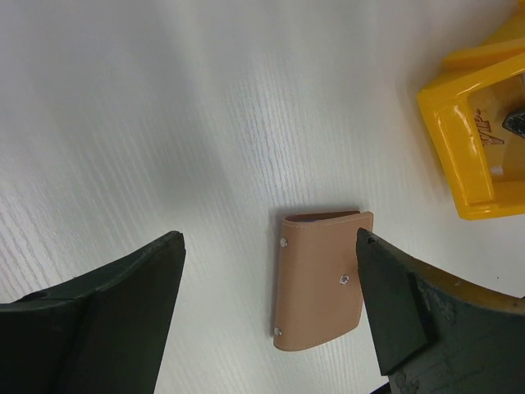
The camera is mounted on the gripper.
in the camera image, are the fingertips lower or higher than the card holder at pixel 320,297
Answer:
higher
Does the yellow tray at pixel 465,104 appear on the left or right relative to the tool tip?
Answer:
right
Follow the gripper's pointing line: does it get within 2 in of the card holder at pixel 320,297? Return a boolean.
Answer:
false
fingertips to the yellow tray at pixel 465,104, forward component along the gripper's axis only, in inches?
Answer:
4.3 in
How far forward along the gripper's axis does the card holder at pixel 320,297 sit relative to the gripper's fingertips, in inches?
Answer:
0.7 in
